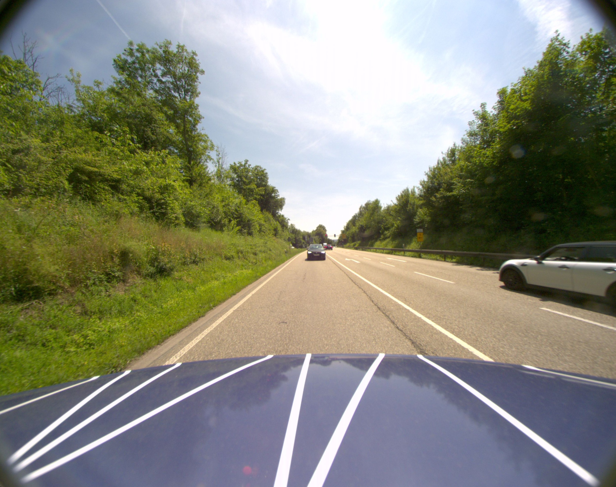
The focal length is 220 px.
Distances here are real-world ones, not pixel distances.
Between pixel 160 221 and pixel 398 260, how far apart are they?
1729 cm

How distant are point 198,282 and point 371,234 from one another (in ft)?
168

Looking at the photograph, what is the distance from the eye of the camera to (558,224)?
11825mm

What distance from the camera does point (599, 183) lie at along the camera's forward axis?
11.0 m

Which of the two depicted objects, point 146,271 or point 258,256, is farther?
point 258,256

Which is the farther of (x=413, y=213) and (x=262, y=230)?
(x=413, y=213)

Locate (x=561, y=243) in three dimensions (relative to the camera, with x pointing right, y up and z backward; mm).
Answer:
(12664, 127, -10859)

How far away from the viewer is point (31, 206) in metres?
5.55

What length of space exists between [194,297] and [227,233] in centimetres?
1207

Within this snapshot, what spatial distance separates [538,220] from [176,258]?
19.2m

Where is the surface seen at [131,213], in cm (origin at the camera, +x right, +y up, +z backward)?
(-708, 127, -861)

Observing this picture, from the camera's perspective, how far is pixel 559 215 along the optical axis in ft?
37.8

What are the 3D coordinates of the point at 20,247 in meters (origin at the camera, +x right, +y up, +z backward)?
(-5.26, -0.02, -3.94)

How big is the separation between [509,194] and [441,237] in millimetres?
10006

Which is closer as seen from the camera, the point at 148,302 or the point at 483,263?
the point at 148,302

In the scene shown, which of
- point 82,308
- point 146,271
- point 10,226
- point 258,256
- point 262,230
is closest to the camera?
point 82,308

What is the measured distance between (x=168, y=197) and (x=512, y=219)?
2131cm

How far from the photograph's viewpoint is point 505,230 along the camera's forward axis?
15.2 m

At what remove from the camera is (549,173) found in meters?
11.1

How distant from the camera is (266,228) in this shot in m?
30.9

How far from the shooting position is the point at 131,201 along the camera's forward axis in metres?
8.75

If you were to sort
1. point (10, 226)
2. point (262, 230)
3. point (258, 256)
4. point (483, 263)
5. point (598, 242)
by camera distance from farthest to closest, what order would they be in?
point (262, 230) > point (258, 256) > point (483, 263) > point (598, 242) > point (10, 226)

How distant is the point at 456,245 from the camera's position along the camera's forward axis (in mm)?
18873
